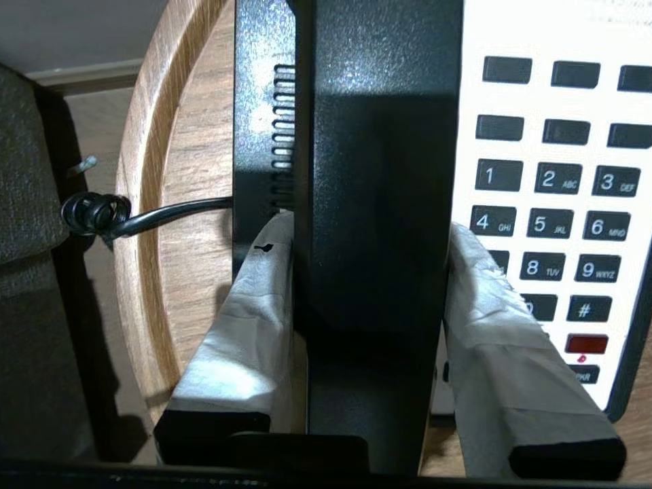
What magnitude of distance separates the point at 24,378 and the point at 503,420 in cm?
64.6

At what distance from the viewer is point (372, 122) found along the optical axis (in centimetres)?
10.7

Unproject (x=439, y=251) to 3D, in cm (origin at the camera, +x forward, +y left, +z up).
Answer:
(11.4, -3.0, -0.2)

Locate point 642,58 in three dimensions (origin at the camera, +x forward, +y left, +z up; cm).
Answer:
(13.7, -10.0, 5.9)

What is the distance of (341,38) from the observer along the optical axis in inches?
4.05

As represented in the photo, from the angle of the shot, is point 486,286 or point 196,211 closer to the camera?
point 486,286

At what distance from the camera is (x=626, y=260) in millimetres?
153

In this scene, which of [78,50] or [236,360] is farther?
[78,50]

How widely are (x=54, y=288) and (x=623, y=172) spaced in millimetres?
715

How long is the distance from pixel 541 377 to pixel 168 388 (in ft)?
0.503

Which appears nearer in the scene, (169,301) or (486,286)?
(486,286)

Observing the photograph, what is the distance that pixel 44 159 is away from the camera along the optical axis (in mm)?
615

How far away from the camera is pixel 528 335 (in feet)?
0.305

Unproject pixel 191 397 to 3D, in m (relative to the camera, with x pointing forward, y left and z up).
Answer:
(0.076, 0.023, -0.027)

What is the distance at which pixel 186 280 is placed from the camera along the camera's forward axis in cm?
18.5

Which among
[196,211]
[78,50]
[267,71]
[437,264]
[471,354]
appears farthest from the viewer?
[78,50]

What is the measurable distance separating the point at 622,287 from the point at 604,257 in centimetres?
1.4

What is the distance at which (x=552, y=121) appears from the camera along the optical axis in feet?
0.459

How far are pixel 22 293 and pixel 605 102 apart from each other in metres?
0.665

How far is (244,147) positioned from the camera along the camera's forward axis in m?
0.156

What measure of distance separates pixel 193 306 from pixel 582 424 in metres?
0.151

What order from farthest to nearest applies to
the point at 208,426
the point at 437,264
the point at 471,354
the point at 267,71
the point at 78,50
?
the point at 78,50 > the point at 267,71 > the point at 437,264 > the point at 471,354 > the point at 208,426

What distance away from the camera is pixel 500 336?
0.304ft
